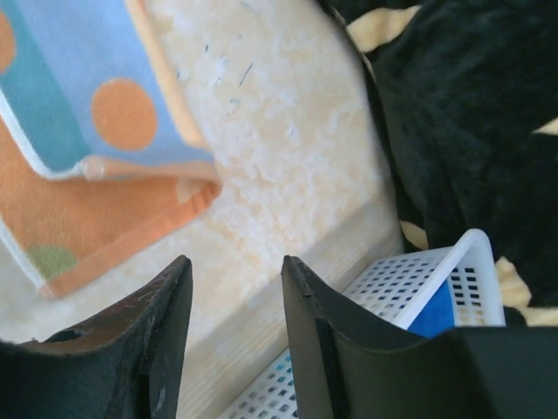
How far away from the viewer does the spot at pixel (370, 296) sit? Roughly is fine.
Around 34 centimeters.
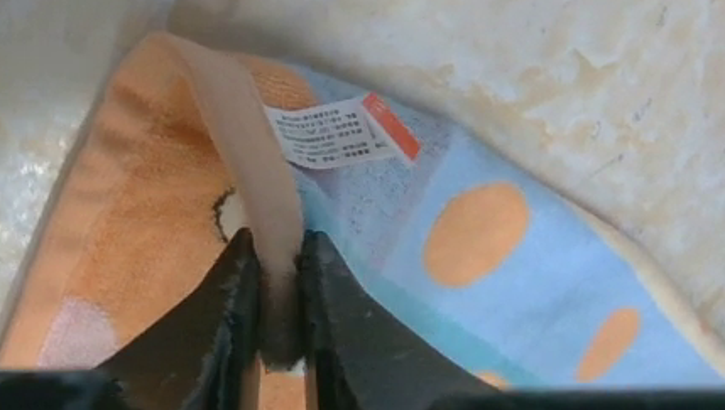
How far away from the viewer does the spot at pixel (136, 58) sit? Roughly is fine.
Around 16 centimeters.
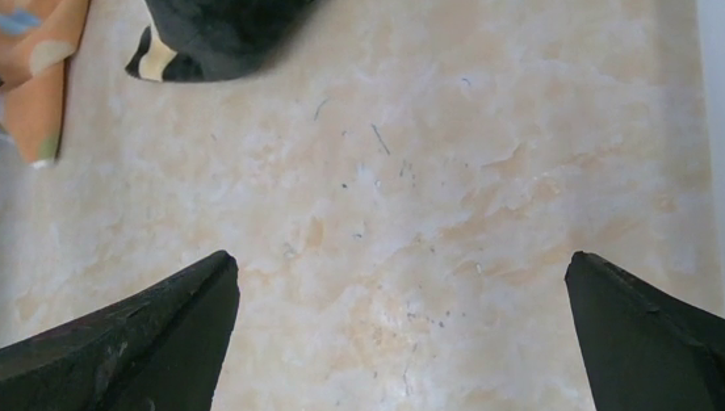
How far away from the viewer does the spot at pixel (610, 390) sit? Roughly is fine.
Around 12 centimeters.
